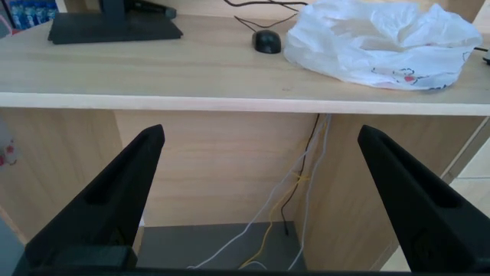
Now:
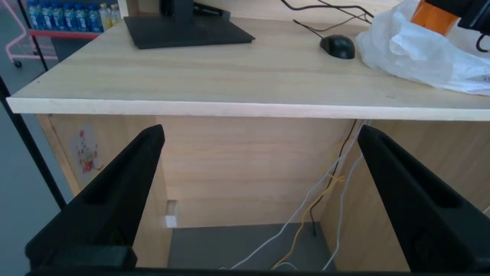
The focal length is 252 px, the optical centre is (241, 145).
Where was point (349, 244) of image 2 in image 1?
[315, 244]
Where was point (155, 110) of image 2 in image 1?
[29, 101]
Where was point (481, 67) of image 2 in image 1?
[365, 59]
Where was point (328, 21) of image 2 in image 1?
[275, 17]
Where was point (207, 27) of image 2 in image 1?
[140, 23]
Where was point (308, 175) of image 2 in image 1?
[276, 173]
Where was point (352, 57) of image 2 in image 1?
[278, 51]
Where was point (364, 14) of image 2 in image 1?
hidden
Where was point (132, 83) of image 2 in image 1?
[19, 75]
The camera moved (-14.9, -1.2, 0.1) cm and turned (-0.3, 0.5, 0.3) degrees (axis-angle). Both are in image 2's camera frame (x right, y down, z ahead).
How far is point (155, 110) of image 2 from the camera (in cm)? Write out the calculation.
In image 1: (29, 101)
Lens distortion: small
Without the rotation = (29, 101) rotated by (0.3, -0.5, -0.3) degrees = (25, 100)
Parallax in x = 25 - 155 = -130 px
Pixels from centre = 25 - 241 = -216 px
Depth = (focal length * move right - pixels from centre * move ahead) / parallax = (252 * (-14.9) - (-216) * 0.1) / (-130) = (-3754.8 - (-21.6)) / (-130) = -3733.2 / (-130) = 28.7 cm
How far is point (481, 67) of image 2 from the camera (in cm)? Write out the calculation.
In image 1: (365, 59)
Lens distortion: too large to triangulate
Depth by eye ~ 30.8 cm
